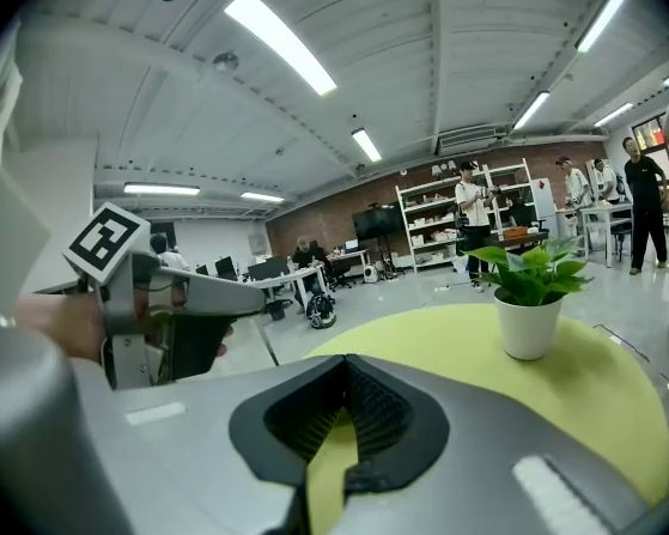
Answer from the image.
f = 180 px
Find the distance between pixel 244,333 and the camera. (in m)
Pixel 244,333 is at a depth of 2.683 m.
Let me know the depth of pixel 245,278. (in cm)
The estimated depth of pixel 245,278 from the camera is 278.9 cm.
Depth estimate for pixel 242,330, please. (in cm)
Pixel 242,330 lies at roughly 280.4 cm from the camera.
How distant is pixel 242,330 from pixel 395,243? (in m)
Pixel 242,330 lies at a distance from pixel 395,243 of about 3.691 m.
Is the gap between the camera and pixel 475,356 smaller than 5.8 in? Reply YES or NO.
NO
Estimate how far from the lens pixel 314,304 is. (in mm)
Looking through the camera, pixel 314,304 is about 2247 mm away.
